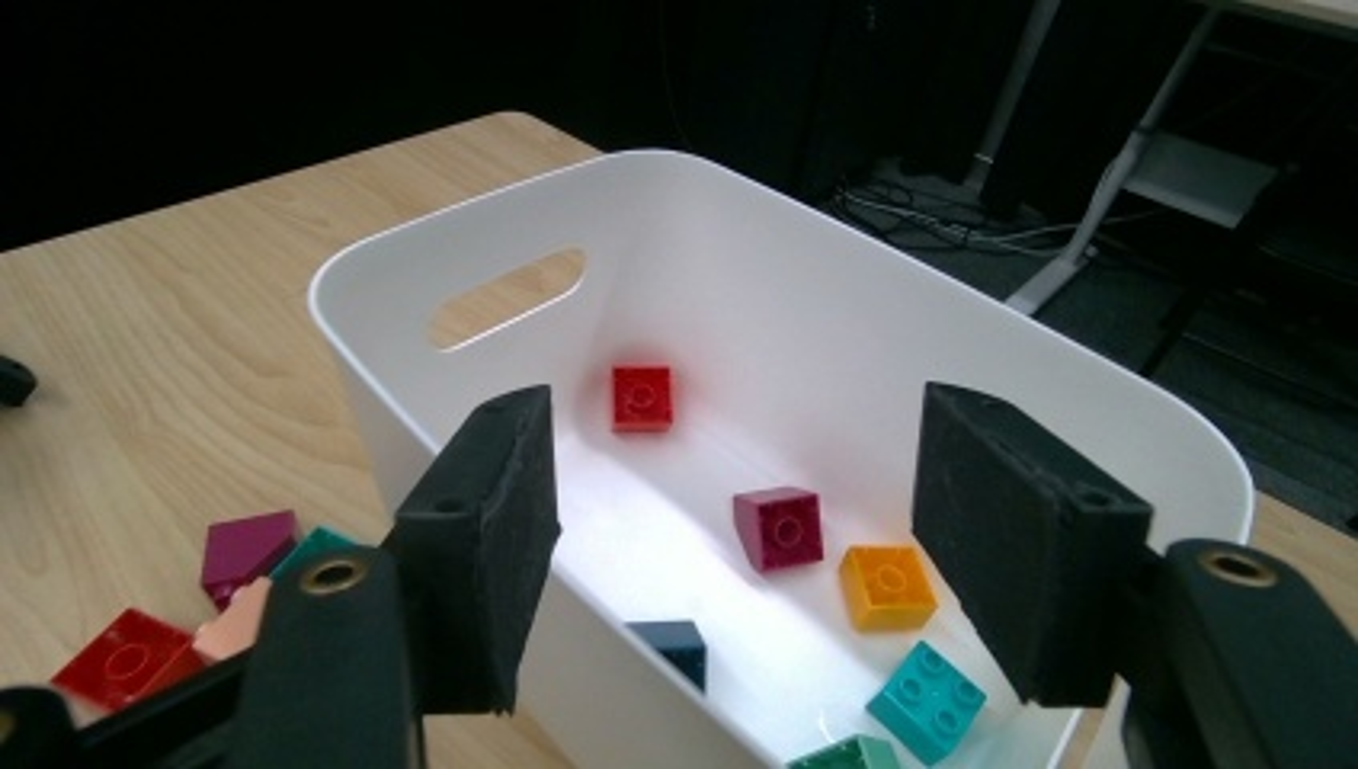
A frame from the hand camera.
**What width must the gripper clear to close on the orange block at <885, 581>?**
Roughly 3.7cm

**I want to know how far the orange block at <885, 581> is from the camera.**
Roughly 30.4cm

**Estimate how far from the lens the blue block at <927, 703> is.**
Roughly 26.5cm

